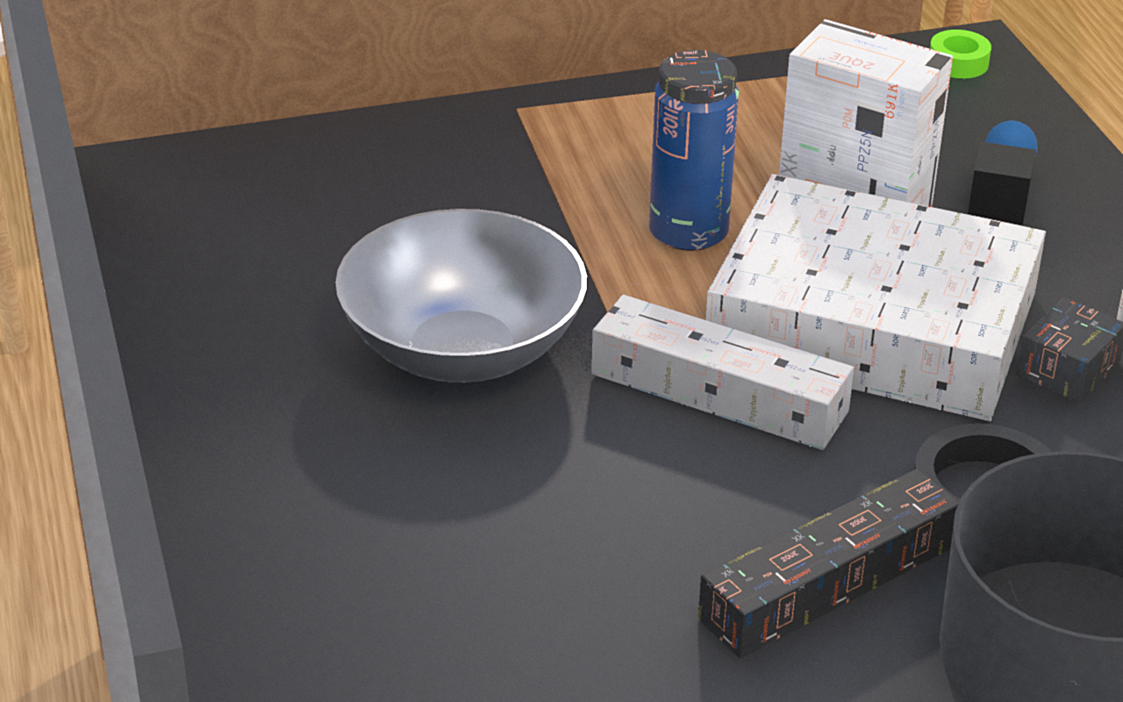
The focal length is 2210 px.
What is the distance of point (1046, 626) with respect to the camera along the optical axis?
4.203 ft

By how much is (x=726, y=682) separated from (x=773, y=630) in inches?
1.87

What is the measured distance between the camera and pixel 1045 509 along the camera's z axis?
1.43m

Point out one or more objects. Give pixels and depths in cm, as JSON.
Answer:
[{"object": "box", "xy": [826, 562], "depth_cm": 140.2}]

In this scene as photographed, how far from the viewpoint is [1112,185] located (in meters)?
1.82

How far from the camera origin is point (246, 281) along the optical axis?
1.70 meters

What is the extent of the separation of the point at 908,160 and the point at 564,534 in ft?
1.40

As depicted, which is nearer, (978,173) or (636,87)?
(978,173)

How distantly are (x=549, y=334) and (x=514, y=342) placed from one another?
8.5 cm

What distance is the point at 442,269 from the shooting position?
5.511 feet

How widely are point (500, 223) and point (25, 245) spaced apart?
157.8 cm

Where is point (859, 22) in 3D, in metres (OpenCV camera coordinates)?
(0.300, -0.331, 2.227)

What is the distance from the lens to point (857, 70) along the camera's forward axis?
1.66 m

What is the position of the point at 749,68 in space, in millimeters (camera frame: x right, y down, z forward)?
(168, -251, 1967)

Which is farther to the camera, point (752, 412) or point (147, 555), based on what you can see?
point (752, 412)

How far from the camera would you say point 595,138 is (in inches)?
73.53

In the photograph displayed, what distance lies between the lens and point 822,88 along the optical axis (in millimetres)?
1685

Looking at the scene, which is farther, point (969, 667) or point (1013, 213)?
point (1013, 213)
